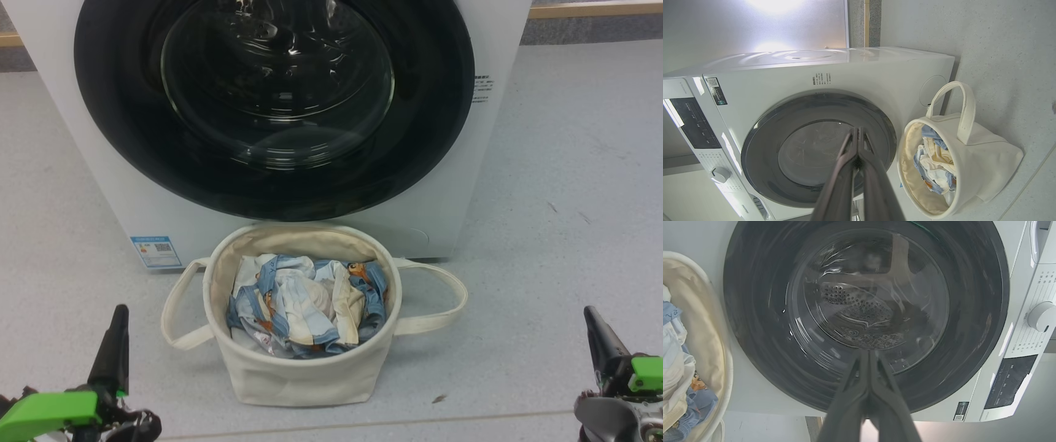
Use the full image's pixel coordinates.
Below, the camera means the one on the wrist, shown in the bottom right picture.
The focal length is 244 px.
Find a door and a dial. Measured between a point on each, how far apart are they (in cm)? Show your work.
Door: pixel (757, 305), depth ≈ 42.8 cm
Dial: pixel (1044, 316), depth ≈ 44.0 cm
Gap in the image plane ≈ 51.9 cm
Depth gap = 44.0 - 42.8 = 1.2 cm
Total distance = sqrt(gap in the image plane^2 + depth gap^2) = sqrt(51.9^2 + 1.2^2) = 51.9 cm
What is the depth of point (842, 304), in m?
0.485
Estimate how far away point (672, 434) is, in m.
0.365
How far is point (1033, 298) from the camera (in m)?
0.422
